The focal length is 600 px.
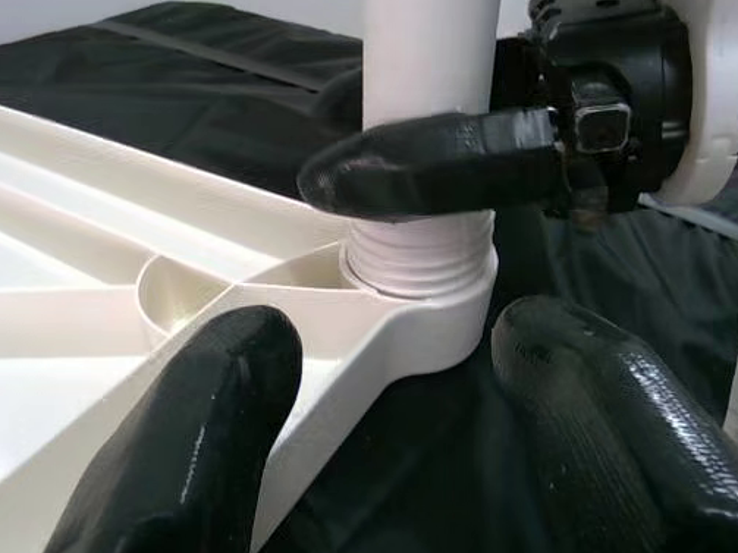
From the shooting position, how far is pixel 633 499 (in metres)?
0.062

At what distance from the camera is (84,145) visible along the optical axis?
259mm

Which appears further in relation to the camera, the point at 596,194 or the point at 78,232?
the point at 78,232

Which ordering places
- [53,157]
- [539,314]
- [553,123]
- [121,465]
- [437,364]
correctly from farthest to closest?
[53,157] > [437,364] > [553,123] > [539,314] > [121,465]

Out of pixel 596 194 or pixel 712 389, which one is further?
pixel 712 389

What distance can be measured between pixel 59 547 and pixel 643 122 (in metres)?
0.149

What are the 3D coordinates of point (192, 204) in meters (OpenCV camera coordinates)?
(-0.069, -0.028, 0.232)

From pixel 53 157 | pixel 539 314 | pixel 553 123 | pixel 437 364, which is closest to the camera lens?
pixel 539 314

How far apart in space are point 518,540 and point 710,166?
4.30 inches

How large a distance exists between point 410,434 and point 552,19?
0.413ft

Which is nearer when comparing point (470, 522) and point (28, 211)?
point (470, 522)

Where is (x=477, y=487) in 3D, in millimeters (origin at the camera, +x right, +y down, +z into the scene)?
(31, 61, 176)

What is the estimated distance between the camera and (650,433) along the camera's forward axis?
6.3 centimetres

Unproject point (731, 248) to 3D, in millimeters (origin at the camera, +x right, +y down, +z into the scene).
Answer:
(165, -13, 280)

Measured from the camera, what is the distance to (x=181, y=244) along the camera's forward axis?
0.225 m

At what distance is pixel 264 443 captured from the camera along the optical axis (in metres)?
0.078

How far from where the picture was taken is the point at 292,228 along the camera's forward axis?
211 millimetres

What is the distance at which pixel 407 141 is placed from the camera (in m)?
0.148

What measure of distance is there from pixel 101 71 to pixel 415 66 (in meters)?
0.361

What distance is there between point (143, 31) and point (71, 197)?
30.3cm

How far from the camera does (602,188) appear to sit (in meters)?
0.153

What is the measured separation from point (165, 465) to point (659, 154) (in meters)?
0.142

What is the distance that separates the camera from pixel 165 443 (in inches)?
2.44
